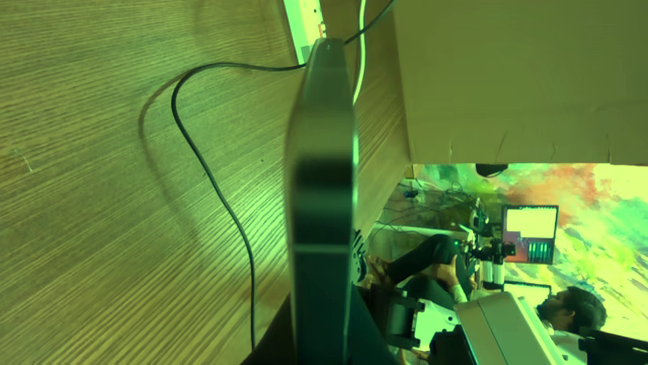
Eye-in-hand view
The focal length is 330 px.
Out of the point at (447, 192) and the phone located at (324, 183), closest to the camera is the phone located at (324, 183).
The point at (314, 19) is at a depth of 45.0 centimeters.
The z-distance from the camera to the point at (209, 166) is 34.7 centimeters.
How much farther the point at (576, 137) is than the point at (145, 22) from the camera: 42.1 centimeters.
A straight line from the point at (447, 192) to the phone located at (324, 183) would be 257.5 centimeters long.
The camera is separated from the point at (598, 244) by 218.5 centimeters.
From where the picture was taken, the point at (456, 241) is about 198.4 centimeters away.
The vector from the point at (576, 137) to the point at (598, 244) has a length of 203.8 centimeters.
